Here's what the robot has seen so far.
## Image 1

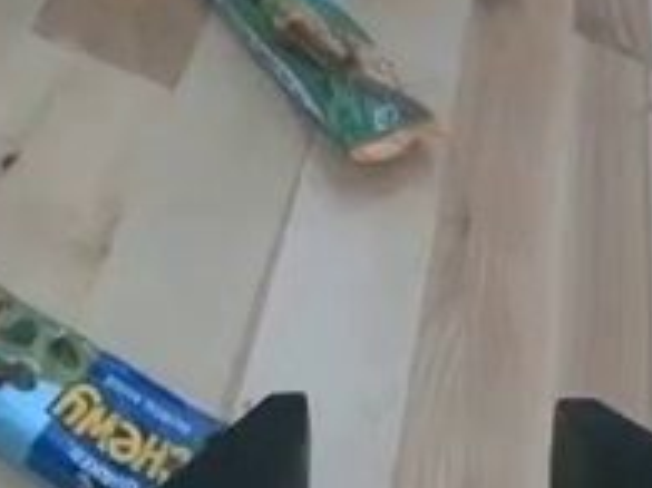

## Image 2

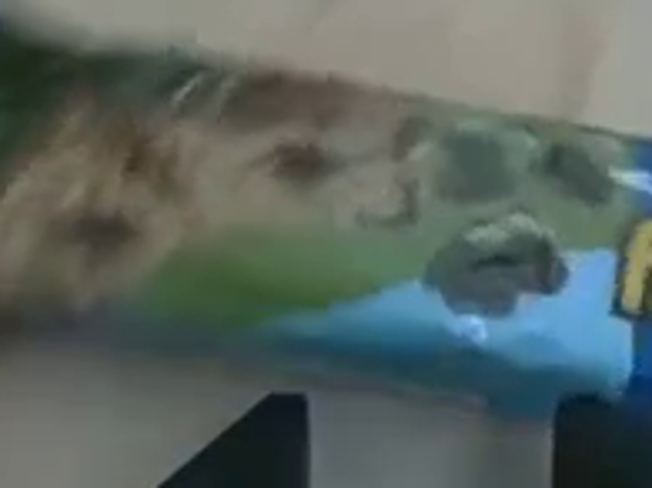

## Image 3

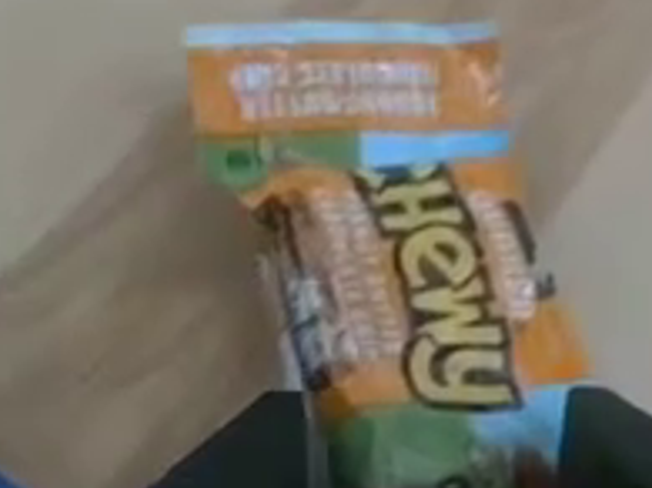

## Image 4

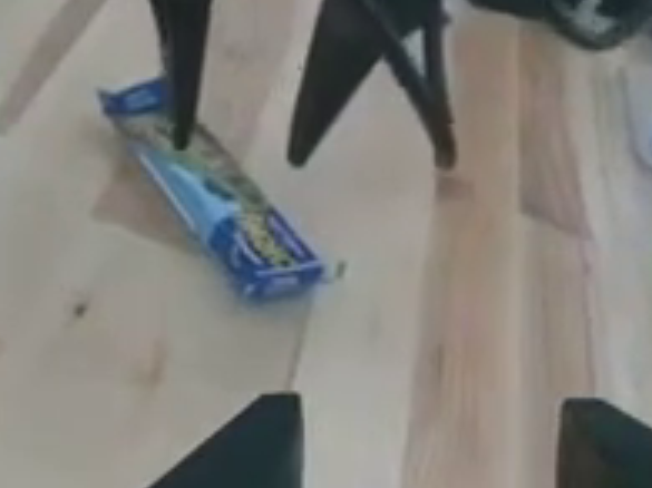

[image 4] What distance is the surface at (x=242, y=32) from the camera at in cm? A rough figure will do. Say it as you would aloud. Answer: Fifty-six centimetres
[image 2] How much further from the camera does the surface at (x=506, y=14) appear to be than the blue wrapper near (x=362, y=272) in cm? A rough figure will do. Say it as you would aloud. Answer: Four centimetres
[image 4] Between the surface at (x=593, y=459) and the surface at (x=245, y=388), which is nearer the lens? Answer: The surface at (x=593, y=459)
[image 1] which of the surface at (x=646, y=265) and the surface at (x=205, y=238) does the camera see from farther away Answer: The surface at (x=646, y=265)
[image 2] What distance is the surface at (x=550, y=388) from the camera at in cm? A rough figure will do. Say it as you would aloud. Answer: Ten centimetres
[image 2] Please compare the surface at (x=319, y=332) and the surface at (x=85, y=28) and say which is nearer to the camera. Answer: The surface at (x=319, y=332)
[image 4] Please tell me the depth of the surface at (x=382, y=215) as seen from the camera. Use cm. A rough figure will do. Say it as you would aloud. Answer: Forty-eight centimetres
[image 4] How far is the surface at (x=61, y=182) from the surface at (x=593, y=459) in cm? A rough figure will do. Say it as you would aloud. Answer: Thirty-five centimetres
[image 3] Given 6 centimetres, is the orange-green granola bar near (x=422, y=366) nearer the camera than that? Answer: No
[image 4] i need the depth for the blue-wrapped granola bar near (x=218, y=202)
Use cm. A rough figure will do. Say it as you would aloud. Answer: Forty-two centimetres
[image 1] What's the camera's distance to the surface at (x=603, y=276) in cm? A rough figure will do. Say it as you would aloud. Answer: Thirty-five centimetres
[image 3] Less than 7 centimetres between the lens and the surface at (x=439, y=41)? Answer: No
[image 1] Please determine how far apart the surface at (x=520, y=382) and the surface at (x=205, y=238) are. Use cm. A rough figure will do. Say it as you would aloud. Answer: Ten centimetres
